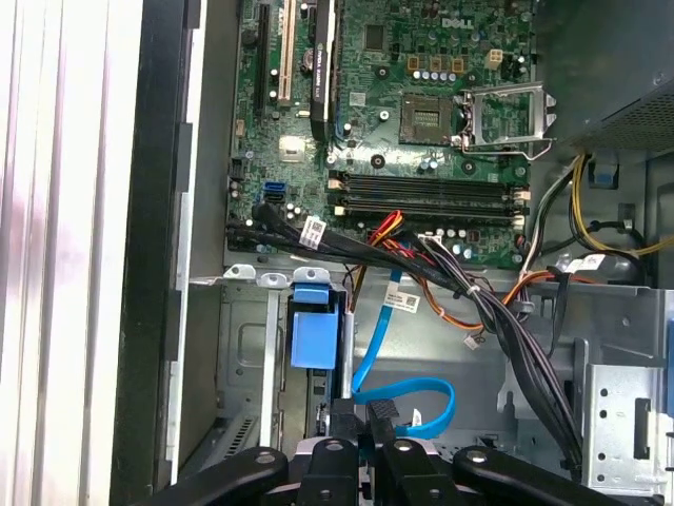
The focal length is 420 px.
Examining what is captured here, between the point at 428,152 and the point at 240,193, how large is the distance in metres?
0.157

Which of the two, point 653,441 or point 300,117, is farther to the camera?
point 300,117

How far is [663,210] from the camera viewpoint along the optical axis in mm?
343

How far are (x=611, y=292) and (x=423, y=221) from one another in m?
0.143

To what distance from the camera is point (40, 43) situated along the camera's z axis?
14.18 inches

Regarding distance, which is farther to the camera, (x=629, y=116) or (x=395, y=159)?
(x=395, y=159)

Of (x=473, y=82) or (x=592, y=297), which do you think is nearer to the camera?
(x=592, y=297)

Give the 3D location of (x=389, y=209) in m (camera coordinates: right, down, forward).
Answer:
(0.044, -0.038, 0.334)

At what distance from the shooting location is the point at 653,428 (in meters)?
0.196

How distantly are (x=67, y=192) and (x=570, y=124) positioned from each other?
16.02 inches

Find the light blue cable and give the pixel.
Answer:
(411, 386)

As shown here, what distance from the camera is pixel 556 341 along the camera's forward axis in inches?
10.48

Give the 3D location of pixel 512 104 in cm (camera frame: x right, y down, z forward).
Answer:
(14.8, -12.7, 34.6)

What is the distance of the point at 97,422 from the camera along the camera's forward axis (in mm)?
355

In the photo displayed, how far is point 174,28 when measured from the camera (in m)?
0.185

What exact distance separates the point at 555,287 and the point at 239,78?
0.956 ft

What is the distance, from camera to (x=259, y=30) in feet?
1.117

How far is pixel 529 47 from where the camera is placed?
1.142 ft
